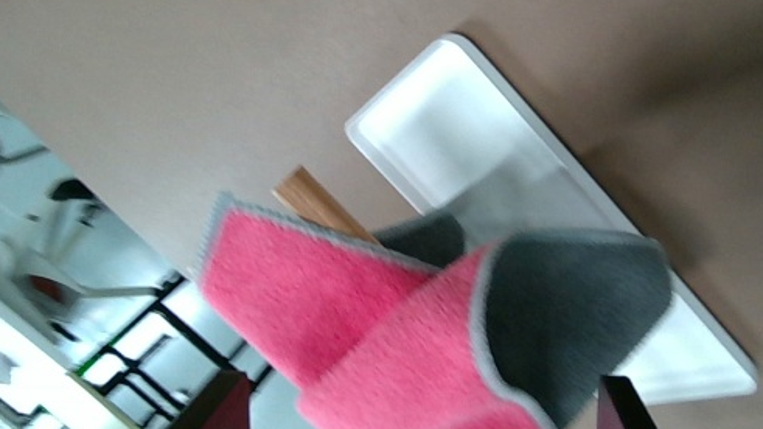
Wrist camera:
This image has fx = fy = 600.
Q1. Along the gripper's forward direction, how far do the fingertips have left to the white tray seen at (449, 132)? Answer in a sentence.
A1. The gripper's remaining advance to be level with the white tray seen at (449, 132) is 0.143 metres.

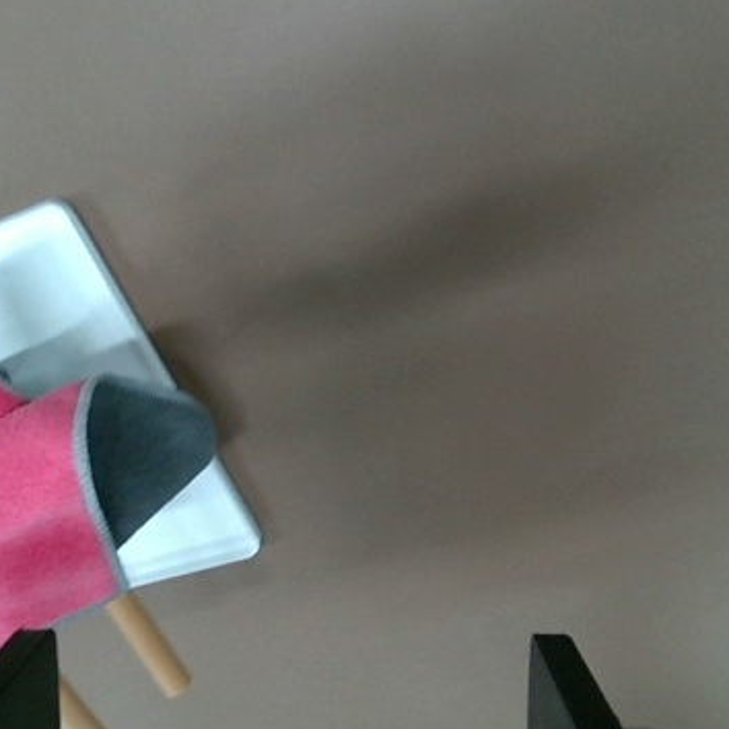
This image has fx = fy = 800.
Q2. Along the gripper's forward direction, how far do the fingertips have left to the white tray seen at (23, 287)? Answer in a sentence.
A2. The gripper's remaining advance to be level with the white tray seen at (23, 287) is 0.262 metres.

